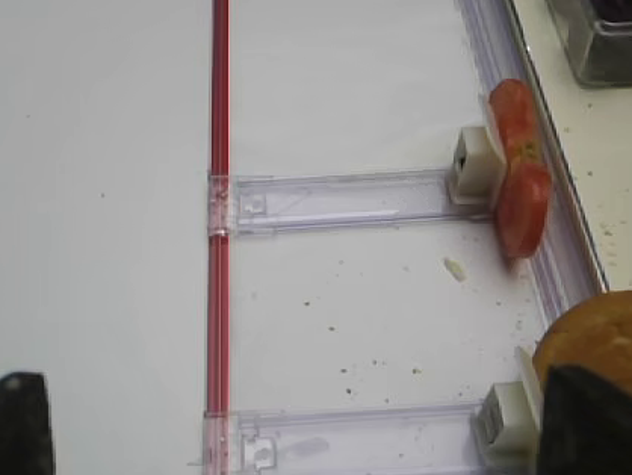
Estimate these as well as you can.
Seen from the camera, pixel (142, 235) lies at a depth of 0.40m.
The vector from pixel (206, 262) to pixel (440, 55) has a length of 0.21m.
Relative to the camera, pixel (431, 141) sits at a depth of 0.43m.
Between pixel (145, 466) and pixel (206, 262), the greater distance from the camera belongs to pixel (206, 262).
